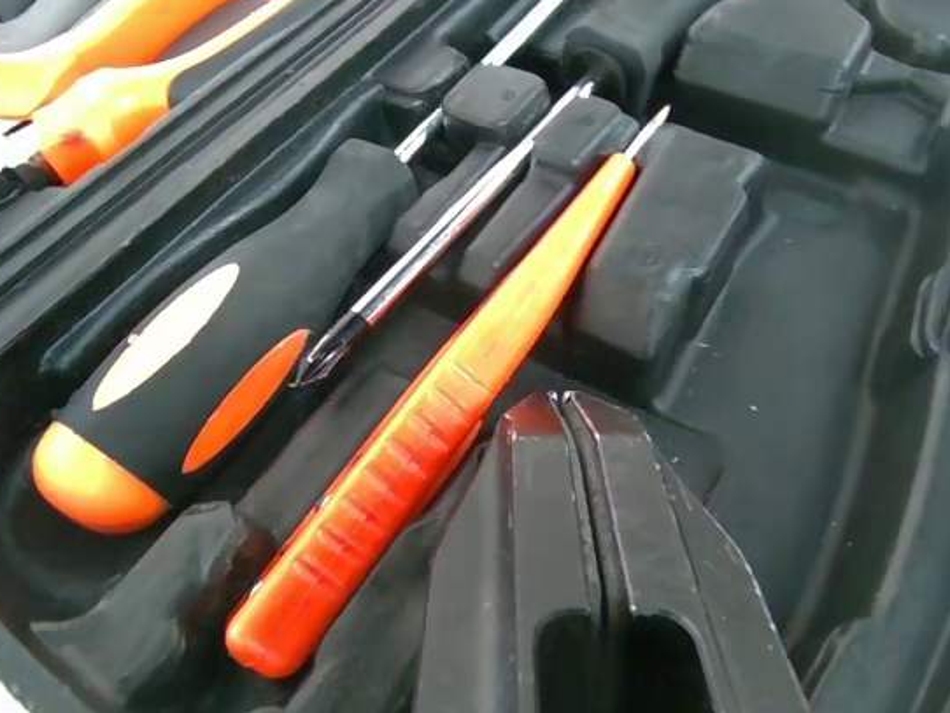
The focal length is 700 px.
**If this photo were rotated 180 degrees, would the orange-and-black handle end up right of centre?**
Yes

**Suppose the image is cut down the middle and the two halves trade places. Would the orange-and-black handle then sit in the left-hand half?**
No

